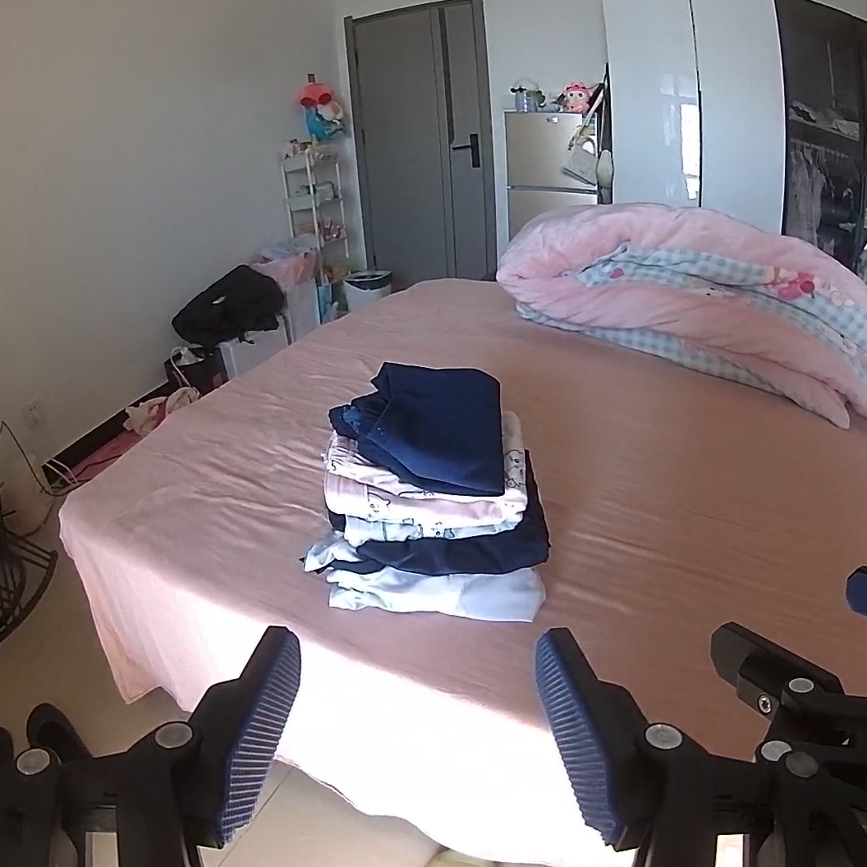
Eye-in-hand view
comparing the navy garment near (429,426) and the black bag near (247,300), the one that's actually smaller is the navy garment.
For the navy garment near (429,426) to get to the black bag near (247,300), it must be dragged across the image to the left.
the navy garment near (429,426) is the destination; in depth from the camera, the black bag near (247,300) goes closer
